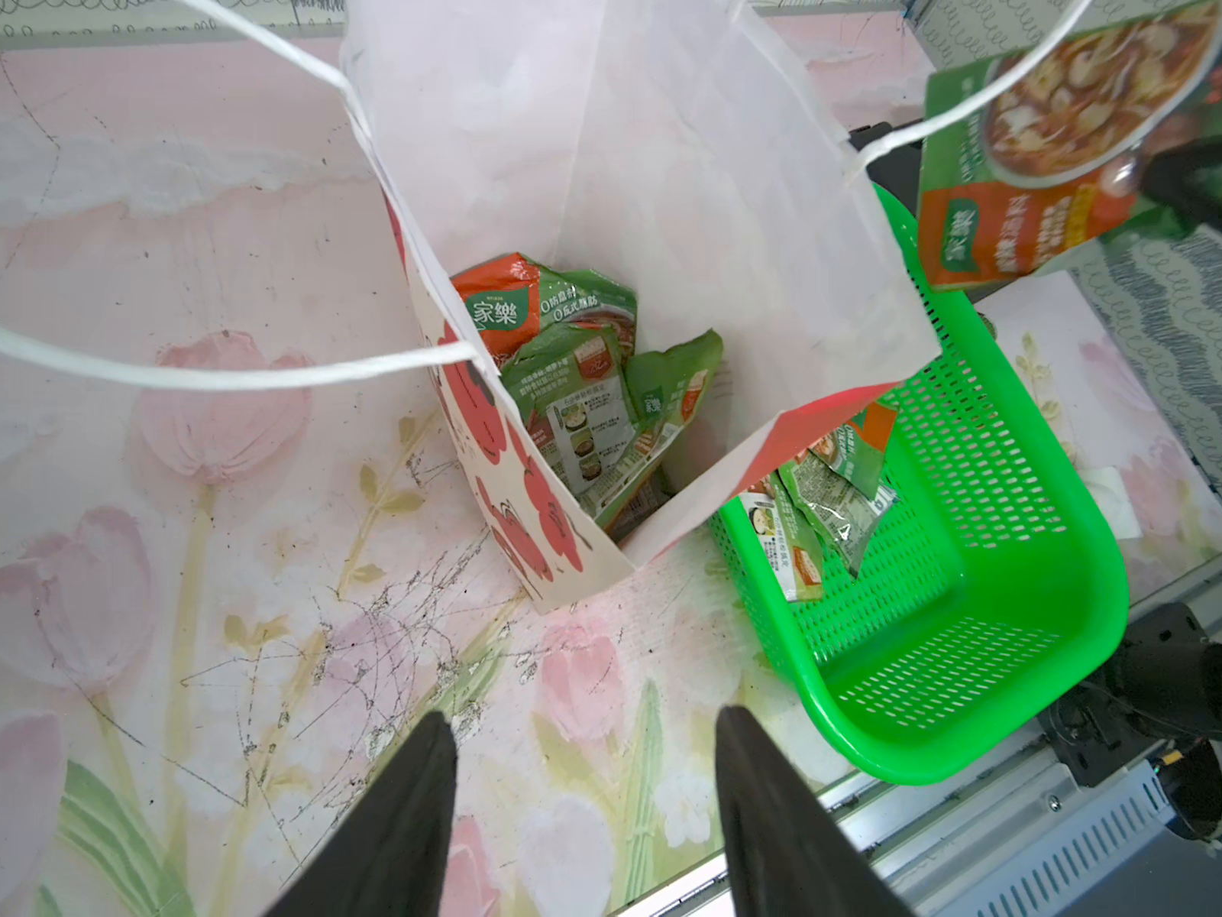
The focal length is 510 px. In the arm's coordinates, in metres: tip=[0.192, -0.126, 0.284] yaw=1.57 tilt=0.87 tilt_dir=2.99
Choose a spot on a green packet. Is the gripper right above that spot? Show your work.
Green packet: at (832, 501)
Where the gripper would land: (514, 692)
Error right in the picture ~ 0.220 m
Error up in the picture ~ 0.118 m
Picture right, in the arm's axes = (cos(yaw), sin(yaw)) = (cos(1.57), sin(1.57)) = (0.001, 1.000)
Picture up, in the arm's axes = (-sin(yaw), cos(yaw)) = (-1.000, 0.001)
Move = error right * picture right + error up * picture up = 0.220 * (0.001, 1.000) + 0.118 * (-1.000, 0.001) = (-0.118, 0.220) m
Target = tip + move = (0.192, -0.126) + (-0.118, 0.220) = (0.074, 0.094) m
Distance to move = sqrt((-0.118)**2 + 0.220**2) = 0.250 m
Lined up (within 0.02 m)? 0.250 >= 0.02, so no
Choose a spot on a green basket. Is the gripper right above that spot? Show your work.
Green basket: at (984, 609)
Where the gripper would land: (514, 692)
Error right in the picture ~ 0.361 m
Error up in the picture ~ 0.053 m
Picture right, in the arm's axes = (cos(yaw), sin(yaw)) = (cos(1.57), sin(1.57)) = (0.001, 1.000)
Picture up, in the arm's axes = (-sin(yaw), cos(yaw)) = (-1.000, 0.001)
Move = error right * picture right + error up * picture up = 0.361 * (0.001, 1.000) + 0.053 * (-1.000, 0.001) = (-0.053, 0.361) m
Target = tip + move = (0.192, -0.126) + (-0.053, 0.361) = (0.139, 0.235) m
Distance to move = sqrt((-0.053)**2 + 0.361**2) = 0.365 m
Lined up (within 0.02 m)? 0.365 >= 0.02, so no
